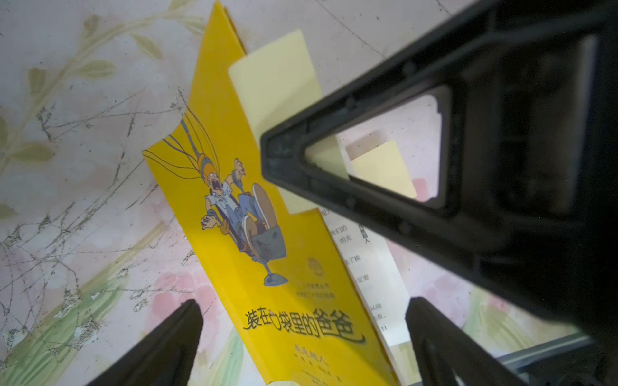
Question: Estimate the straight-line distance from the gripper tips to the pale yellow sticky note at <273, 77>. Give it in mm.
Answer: Looks like 89 mm.

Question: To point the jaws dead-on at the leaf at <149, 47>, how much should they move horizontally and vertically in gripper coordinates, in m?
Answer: You'd move 0.125 m left and 0.104 m up.

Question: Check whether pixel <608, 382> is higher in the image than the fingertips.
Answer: No.

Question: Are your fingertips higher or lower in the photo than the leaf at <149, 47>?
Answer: The fingertips are lower in the photo.

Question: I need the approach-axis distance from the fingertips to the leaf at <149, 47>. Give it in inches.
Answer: 5.5 in along the approach axis.

